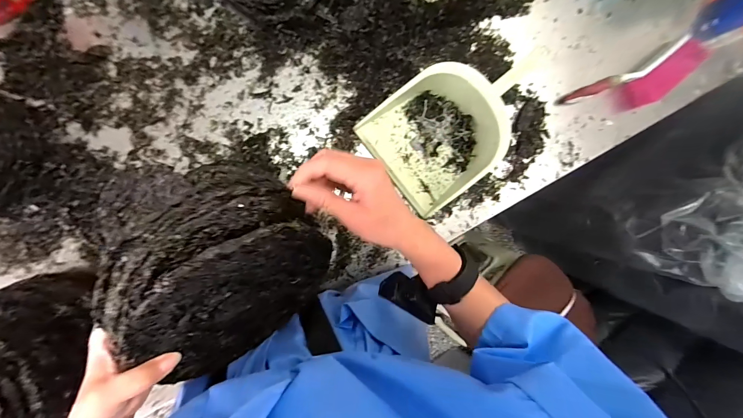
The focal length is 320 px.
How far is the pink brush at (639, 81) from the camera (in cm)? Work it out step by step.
Edges: (559, 104), (693, 37)
Actual size parallel to the image plane ≈ 30.9 cm
Size in pixels = √((693 - 559)² + (104 - 37)²) = 150 px
Distance = focal length × actual size / size in pixels = 320 × 30.9 / 150 = 65.9 cm
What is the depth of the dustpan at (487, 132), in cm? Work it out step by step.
Edges: (388, 171), (543, 49)
Actual size parallel to the image plane ≈ 36.1 cm
Size in pixels = √((543 - 388)² + (171 - 49)²) = 197 px
Distance = focal length × actual size / size in pixels = 320 × 36.1 / 197 = 58.6 cm
